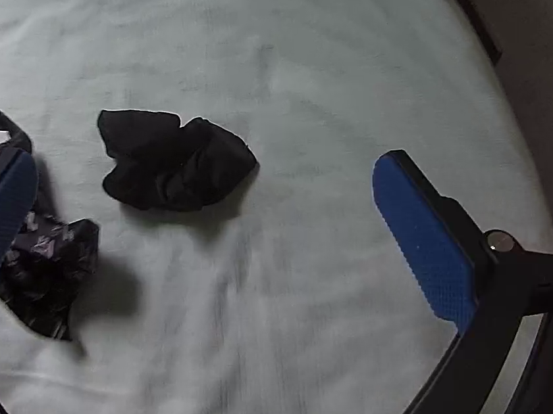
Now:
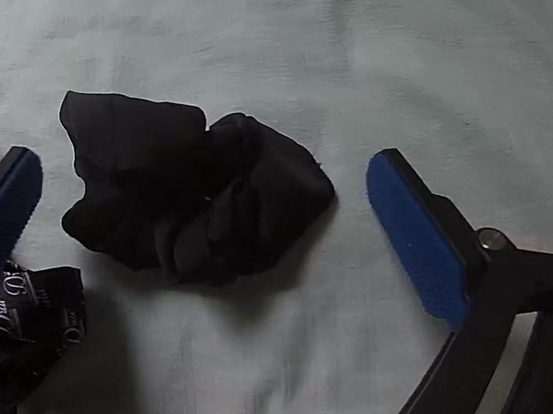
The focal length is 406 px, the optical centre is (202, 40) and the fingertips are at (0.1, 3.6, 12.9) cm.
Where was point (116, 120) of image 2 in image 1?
[133, 124]
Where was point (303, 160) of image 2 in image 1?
[238, 143]
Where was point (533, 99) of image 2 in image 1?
[396, 105]
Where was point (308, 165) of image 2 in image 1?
[240, 146]
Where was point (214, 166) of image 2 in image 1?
[185, 145]
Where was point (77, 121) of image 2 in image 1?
[110, 127]
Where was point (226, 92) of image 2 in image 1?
[194, 107]
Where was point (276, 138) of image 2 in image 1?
[221, 131]
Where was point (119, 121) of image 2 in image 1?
[135, 125]
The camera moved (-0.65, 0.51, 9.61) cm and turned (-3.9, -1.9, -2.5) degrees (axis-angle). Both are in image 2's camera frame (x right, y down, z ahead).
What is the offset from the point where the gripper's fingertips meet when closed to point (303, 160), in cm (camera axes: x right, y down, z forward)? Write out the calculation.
In image 1: (238, 143)
Lens distortion: small
Corrected for the turn = (238, 143) rotated by (3.9, 1.9, 2.5) degrees = (247, 116)
Shift in x = 247 - 303 = -56 px
Pixels from centre = 247 - 202 = 45 px
Depth = (focal length · move right - pixels from centre · move ahead) / shift = (406 · (-0.65) - 45 · 9.61) / (-56) = (-263.9 - 432.45) / (-56) = -696.35 / (-56) = 12.4 cm
Right of the camera ≈ 3.3 cm
Down from the camera ≈ 3.9 cm
From the fingertips = (right, down, depth) - fingertips = (3.3, 3.9, 12.4) - (0.1, 3.6, 12.9) = (3.2, 0.3, -0.5) cm
Between the fingers? maybe
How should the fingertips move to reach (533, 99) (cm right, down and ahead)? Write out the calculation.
In image 1: (396, 105)
Lens distortion: too large to triangulate
Depth by eye ≈ 11.0 cm
Right of the camera ≈ 12.1 cm
Down from the camera ≈ 2.2 cm
From the fingertips = (right, down, depth) - fingertips = (12.1, 2.2, 11.0) - (0.1, 3.6, 12.9) = (12.0, -1.4, -1.9) cm
Between the fingers? no
